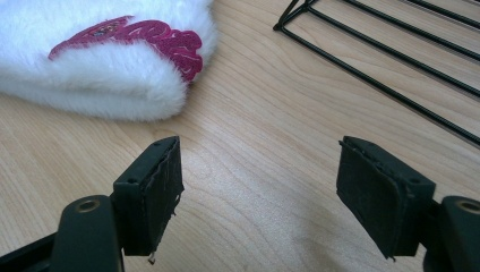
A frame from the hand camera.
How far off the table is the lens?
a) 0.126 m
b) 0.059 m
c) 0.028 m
a

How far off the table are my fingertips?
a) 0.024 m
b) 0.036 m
a

